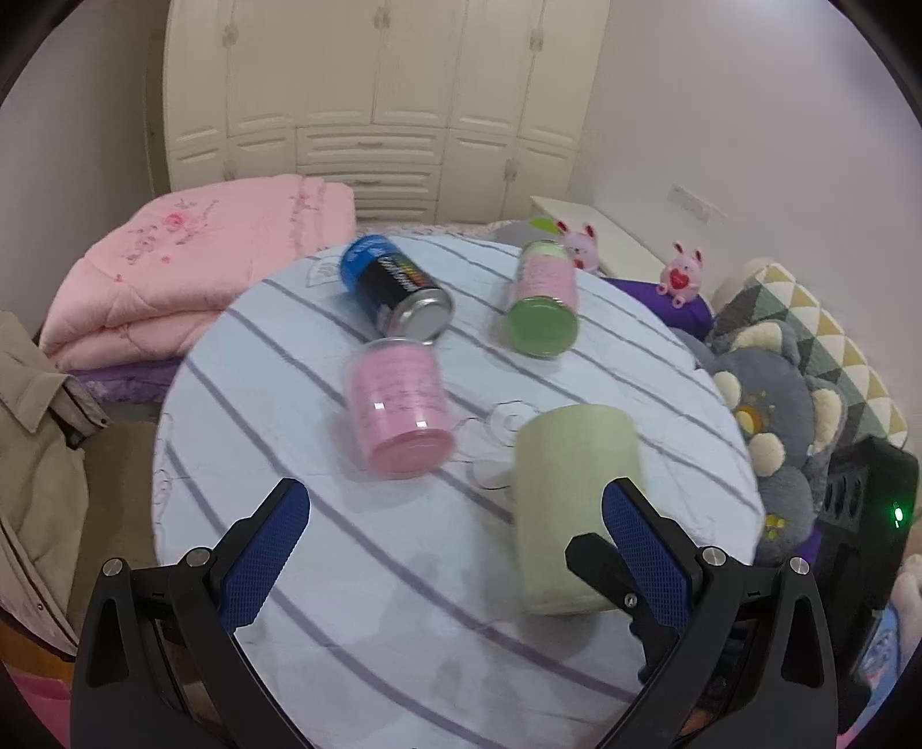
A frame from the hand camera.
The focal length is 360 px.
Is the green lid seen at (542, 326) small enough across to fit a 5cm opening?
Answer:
Nope
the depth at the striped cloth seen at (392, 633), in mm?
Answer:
Around 148mm.
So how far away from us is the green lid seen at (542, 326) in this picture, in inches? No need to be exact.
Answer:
About 12in from the camera.
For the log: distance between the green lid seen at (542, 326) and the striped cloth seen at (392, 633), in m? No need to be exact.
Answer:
It's about 0.26m.
